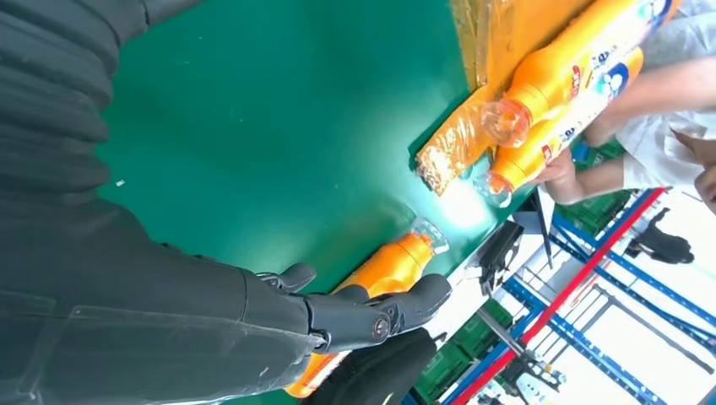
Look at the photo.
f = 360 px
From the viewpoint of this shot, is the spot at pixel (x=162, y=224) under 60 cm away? yes
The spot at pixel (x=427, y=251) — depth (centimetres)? 49.9 cm
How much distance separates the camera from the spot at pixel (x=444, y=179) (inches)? 20.2 in
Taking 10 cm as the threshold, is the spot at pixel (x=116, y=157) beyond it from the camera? yes
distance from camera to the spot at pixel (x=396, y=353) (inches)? 24.3 in
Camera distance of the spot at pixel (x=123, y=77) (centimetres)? 20.2 cm
